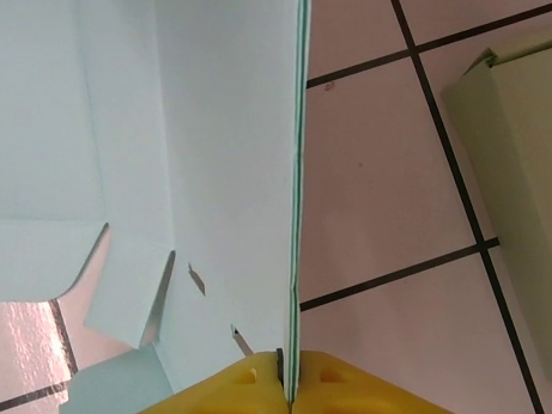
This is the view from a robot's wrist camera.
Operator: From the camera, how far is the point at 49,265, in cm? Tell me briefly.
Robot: Close to 22.0 centimetres.
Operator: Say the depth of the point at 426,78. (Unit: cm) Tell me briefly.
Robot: Approximately 22.7 centimetres.
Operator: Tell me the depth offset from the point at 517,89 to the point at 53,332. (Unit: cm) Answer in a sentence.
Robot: My estimate is 3.4 centimetres.
